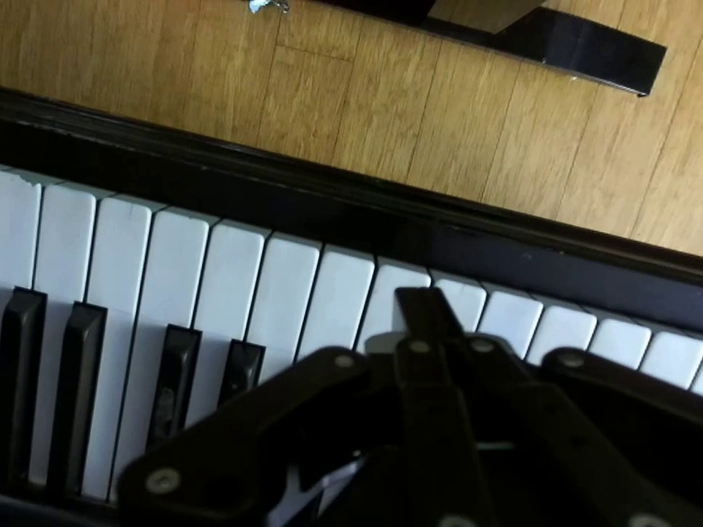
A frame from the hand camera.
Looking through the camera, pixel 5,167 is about 225 millimetres away.
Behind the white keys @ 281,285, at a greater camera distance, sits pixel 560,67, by 588 millimetres.
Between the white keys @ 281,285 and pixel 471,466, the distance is 153 millimetres.
